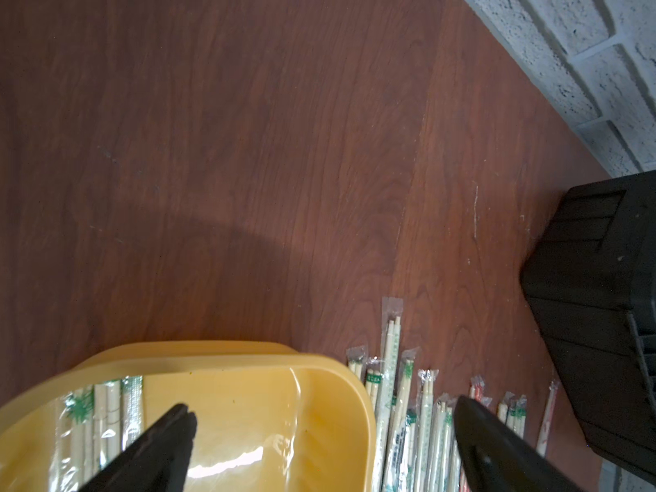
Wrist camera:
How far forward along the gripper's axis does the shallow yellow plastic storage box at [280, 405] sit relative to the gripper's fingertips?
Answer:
6 centimeters
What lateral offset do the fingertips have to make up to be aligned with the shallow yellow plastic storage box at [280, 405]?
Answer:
3 centimeters to the left
